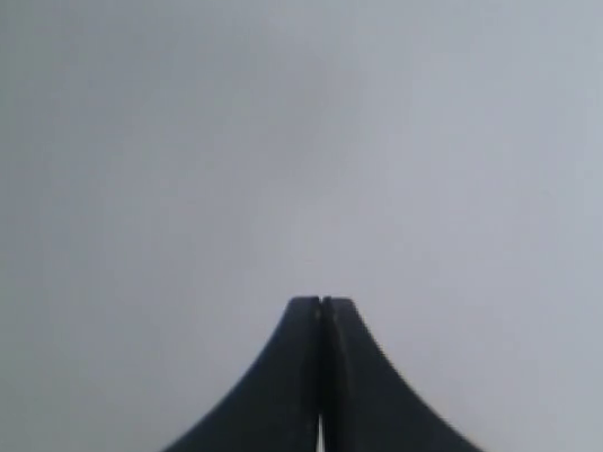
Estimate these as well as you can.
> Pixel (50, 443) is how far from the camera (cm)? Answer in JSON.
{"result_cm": 54.0}
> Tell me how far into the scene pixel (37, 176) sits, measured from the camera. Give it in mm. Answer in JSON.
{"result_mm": 499}
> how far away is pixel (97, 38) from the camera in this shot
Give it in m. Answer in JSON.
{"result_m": 0.476}
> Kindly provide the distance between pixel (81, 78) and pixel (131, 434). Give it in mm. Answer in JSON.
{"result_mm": 325}
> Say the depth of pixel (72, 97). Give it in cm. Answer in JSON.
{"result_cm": 48.5}
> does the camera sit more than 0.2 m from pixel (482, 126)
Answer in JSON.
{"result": true}
